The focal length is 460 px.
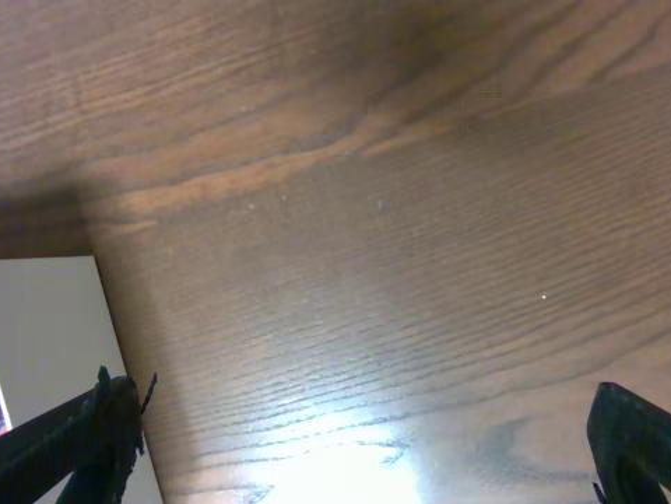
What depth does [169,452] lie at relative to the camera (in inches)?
11.93

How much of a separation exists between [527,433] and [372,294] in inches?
5.02

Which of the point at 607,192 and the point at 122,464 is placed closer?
the point at 122,464

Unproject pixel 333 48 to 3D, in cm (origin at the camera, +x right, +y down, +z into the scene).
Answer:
(-0.1, -12.9, 28.6)

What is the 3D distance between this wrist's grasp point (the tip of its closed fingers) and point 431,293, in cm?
19.2

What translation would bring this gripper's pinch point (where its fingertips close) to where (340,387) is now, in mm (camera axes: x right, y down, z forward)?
(-2, 51, 192)

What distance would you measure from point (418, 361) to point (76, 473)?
8.64 inches

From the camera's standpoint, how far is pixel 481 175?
27.4cm

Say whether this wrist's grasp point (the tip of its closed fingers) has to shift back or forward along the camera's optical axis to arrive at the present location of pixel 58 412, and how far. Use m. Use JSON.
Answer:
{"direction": "back", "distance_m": 0.017}

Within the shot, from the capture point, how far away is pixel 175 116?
0.989 ft

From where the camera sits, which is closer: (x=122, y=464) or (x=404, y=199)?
(x=122, y=464)

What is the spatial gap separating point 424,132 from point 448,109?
20mm

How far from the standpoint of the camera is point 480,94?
27.3 centimetres

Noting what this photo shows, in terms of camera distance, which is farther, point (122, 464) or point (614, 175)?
point (614, 175)

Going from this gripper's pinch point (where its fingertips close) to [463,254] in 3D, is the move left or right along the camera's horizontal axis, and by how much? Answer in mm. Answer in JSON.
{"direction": "right", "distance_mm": 73}

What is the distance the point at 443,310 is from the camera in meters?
0.277

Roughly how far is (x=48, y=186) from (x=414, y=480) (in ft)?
1.008

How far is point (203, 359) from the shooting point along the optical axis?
0.982ft

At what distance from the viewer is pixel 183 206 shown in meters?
0.301

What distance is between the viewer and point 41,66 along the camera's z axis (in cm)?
31.5

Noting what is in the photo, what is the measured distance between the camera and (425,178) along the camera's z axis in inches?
10.96

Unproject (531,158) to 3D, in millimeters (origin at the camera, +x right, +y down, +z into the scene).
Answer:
(120, -57, 269)

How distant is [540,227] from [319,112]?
0.507 ft

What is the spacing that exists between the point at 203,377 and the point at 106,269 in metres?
0.096

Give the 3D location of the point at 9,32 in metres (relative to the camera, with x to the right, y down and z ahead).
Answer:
(-0.221, -0.149, 0.319)
